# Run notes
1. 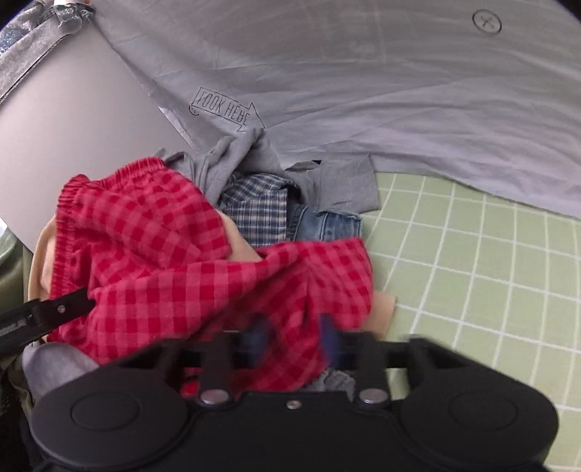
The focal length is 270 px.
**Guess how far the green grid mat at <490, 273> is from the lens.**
~19.7 cm

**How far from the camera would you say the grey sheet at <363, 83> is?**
~28.5 cm

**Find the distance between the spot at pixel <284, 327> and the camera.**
~15.0 cm

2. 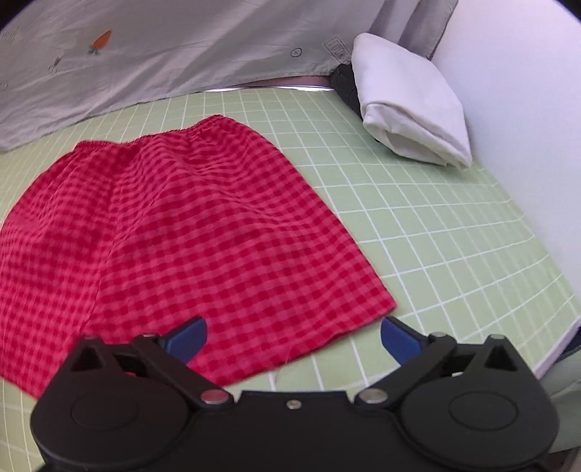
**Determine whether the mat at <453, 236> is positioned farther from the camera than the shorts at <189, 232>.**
yes

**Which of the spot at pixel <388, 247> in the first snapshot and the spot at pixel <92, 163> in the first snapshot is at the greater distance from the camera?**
the spot at pixel <92, 163> in the first snapshot

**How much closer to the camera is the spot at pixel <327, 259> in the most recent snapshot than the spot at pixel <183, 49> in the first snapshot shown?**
6.7 cm

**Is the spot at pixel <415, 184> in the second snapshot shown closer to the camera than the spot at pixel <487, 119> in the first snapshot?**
no

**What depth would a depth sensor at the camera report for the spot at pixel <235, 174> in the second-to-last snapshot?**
~27.9 cm

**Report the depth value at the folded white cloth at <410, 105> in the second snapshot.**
~33.9 cm

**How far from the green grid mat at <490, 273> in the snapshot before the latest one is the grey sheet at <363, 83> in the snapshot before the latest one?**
~26.2 cm

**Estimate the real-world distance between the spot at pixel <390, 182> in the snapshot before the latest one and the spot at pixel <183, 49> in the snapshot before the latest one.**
~40.0 cm

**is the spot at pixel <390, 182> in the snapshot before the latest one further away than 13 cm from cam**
yes

